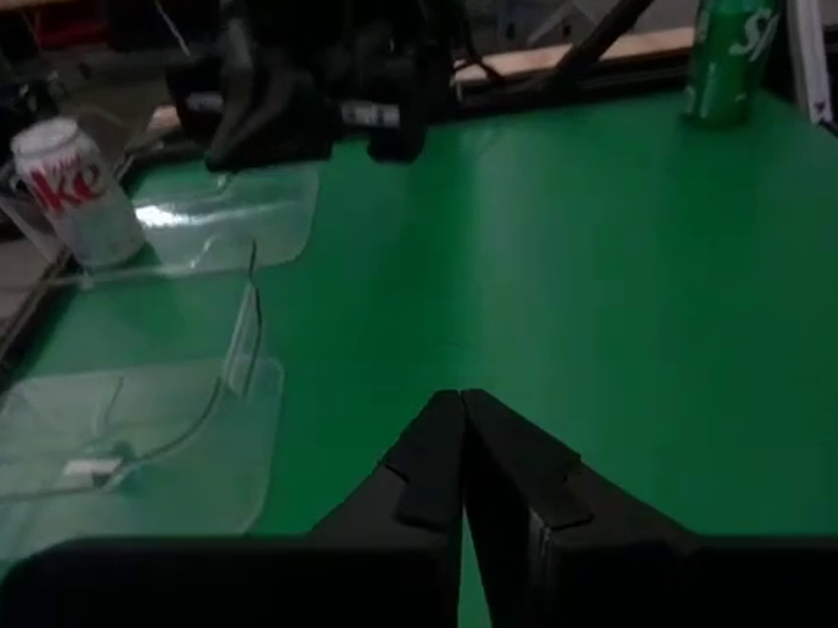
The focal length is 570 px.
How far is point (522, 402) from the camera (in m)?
0.352
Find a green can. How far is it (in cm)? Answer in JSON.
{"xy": [735, 27], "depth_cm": 49.2}
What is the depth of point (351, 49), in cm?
35.9
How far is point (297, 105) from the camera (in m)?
0.341
